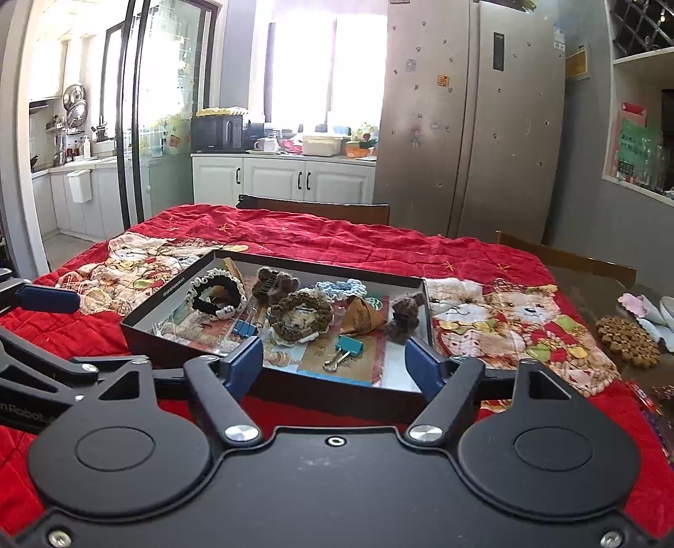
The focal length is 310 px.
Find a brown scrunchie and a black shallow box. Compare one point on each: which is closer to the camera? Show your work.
Brown scrunchie: pixel (286, 331), depth ≈ 32.6 cm
Black shallow box: pixel (387, 406), depth ≈ 24.0 cm
Comparison: 24.0 < 32.6
Closer to the camera: black shallow box
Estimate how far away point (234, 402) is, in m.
0.066
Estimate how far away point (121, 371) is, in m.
0.070
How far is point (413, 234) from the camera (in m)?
0.690
